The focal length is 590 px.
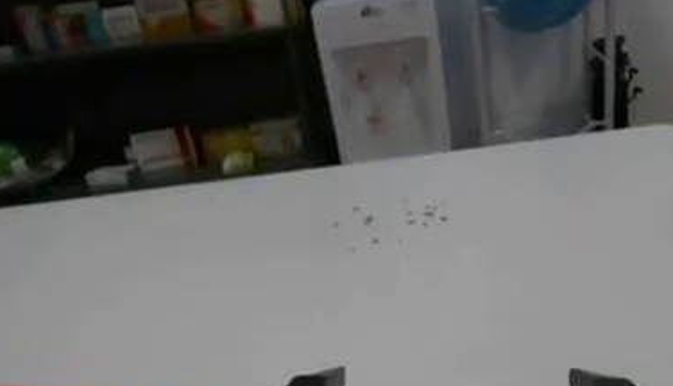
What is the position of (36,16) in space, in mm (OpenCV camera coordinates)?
(-851, -502, 1894)

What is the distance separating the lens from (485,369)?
0.306 metres

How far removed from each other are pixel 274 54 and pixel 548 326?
5.417 ft

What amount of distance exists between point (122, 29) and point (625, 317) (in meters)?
1.761

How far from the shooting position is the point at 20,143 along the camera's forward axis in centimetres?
190.1

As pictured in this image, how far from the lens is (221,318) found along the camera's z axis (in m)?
0.406

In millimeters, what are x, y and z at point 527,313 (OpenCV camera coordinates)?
(116, 73, 340)

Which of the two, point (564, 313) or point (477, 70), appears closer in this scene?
point (564, 313)

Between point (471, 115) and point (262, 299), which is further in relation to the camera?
point (471, 115)

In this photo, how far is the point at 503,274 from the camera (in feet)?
1.255

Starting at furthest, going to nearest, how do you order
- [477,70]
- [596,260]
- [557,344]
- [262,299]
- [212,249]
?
1. [477,70]
2. [212,249]
3. [262,299]
4. [596,260]
5. [557,344]

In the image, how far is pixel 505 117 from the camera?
6.163 ft

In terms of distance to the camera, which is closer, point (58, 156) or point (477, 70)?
point (477, 70)

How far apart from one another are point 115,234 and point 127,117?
1.541m

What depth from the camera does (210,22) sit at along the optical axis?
5.744ft

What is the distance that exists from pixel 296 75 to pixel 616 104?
94.7 cm

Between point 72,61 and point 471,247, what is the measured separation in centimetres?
182.1

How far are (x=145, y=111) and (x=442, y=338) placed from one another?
1819 millimetres

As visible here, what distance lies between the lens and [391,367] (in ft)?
1.064

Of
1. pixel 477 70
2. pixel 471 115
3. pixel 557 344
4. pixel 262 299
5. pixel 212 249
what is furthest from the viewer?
pixel 471 115

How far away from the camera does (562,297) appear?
13.64 inches

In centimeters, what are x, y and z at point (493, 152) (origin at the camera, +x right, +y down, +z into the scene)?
(15.5, -4.0, 56.8)

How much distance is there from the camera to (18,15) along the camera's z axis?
1918mm
